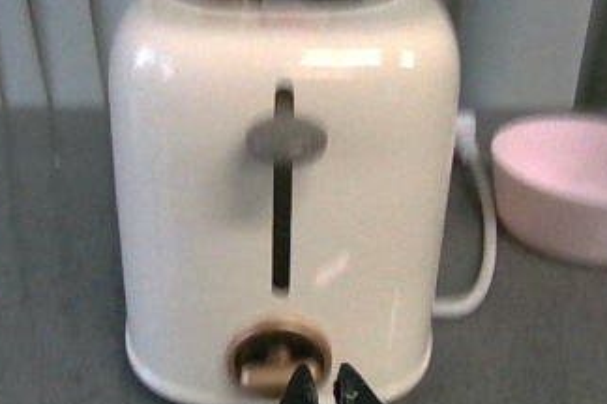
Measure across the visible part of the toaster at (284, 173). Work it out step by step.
True size ~ 11.6 cm
Edge pixels: (115, 173), (448, 173)
Apparent size = 448 - 115 = 333 px
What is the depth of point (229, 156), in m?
0.239
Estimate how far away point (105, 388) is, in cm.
32.6
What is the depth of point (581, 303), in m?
0.378
